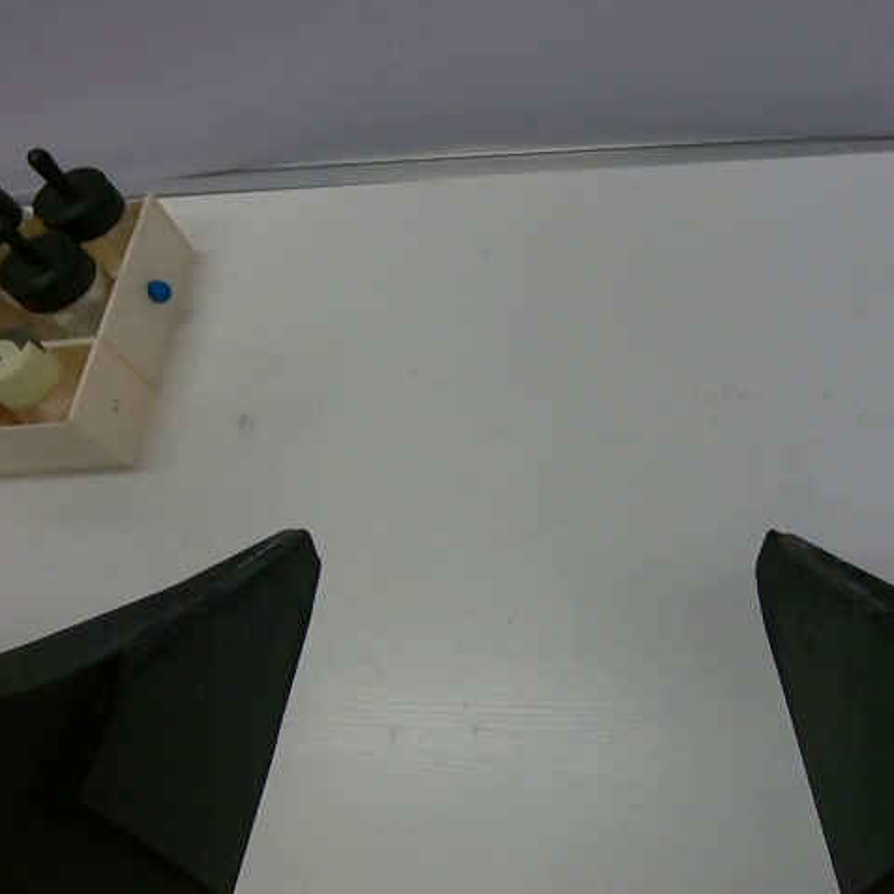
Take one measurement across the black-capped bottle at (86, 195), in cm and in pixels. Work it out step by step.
Physical size ≈ 5.7 cm
Edge pixels: (59, 231), (104, 174)
Size in the image = √((104 - 59)² + (231 - 174)²) = 73 px
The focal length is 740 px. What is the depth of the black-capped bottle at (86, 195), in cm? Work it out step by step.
Depth = focal length × physical size / size in the image = 740 × 5.7 / 73 = 57.8 cm
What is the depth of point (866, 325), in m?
0.53
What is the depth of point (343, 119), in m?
0.68
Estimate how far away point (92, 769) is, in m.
0.08
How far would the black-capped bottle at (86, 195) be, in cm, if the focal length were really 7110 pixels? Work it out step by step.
Depth = focal length × physical size / size in the image = 7110 × 5.7 / 73 = 555.2 cm
